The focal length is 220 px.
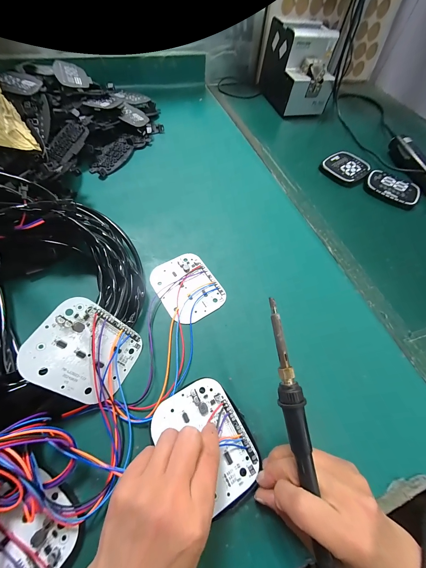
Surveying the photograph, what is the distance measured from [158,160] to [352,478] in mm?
564

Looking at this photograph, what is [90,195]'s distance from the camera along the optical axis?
0.399m

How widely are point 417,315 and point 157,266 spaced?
2.386 feet

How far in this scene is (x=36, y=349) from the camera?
19.4 cm

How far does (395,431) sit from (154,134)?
0.709 meters

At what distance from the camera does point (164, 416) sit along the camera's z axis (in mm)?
226

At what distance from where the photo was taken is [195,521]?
0.140 m

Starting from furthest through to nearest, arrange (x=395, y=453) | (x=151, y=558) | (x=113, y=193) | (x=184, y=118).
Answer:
(x=184, y=118), (x=113, y=193), (x=395, y=453), (x=151, y=558)

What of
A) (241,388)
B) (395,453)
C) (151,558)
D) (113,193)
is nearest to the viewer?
(151,558)

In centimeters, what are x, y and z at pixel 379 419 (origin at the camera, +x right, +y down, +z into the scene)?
(24.0, 19.6, 31.7)

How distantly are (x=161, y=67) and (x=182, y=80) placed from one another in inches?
2.51

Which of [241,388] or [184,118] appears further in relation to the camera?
[184,118]

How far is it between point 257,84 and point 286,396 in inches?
34.59

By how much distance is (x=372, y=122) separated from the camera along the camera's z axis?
66.2 cm

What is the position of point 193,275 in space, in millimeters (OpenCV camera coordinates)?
(-29, -12, 323)

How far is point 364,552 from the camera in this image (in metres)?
0.141

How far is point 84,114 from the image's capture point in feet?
1.461

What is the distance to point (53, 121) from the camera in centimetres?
42.9

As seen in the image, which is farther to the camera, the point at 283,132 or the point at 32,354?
the point at 283,132

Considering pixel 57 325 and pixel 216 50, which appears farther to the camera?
pixel 216 50

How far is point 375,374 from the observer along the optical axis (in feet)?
1.061

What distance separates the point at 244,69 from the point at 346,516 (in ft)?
3.303

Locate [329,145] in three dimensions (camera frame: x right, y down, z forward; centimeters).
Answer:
(33.9, -40.4, 63.8)
